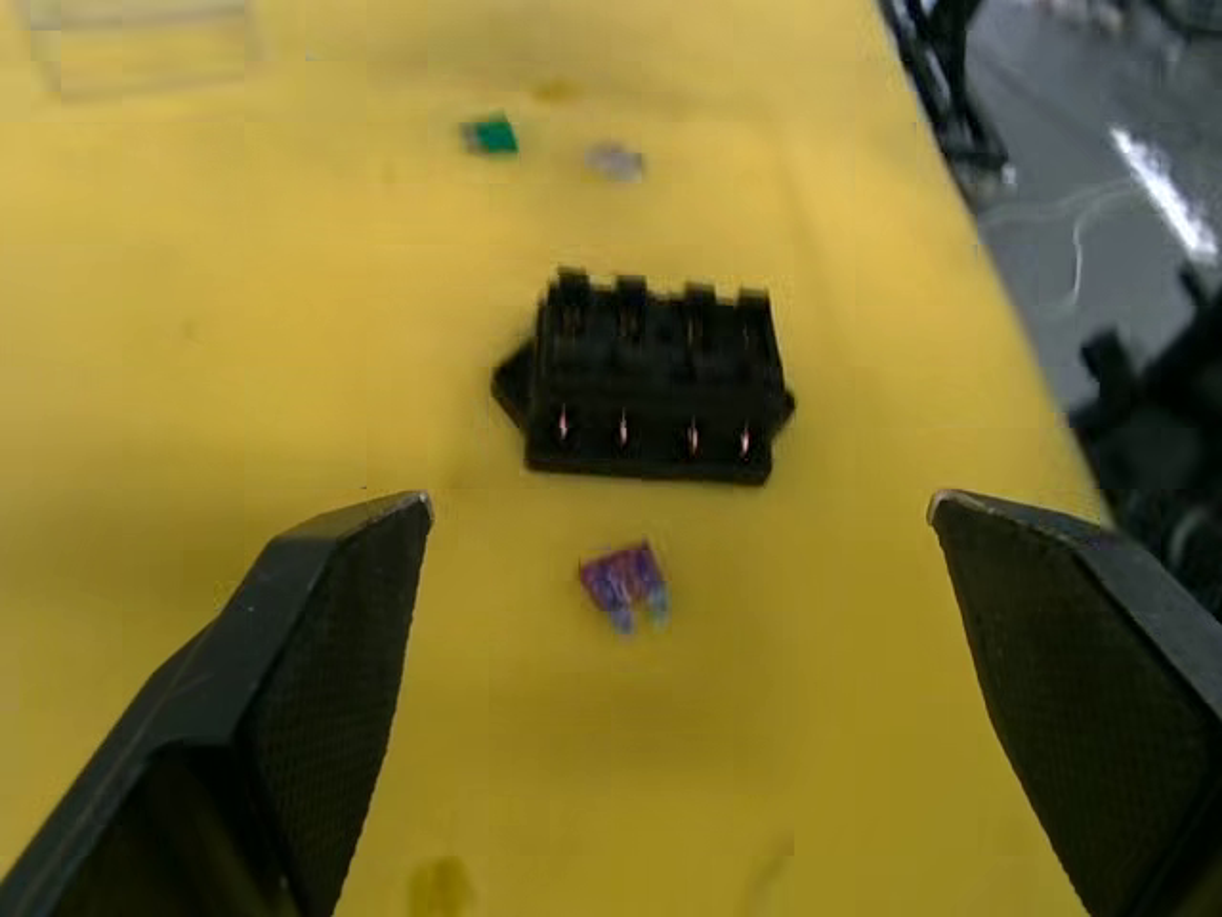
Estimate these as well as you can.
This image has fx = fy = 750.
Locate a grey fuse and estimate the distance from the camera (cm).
611,159, 28 centimeters
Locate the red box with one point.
not in this picture
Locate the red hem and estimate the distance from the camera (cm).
no red hem in view
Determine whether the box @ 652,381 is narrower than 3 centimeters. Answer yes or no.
no
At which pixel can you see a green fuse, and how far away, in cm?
489,134, 27 centimeters
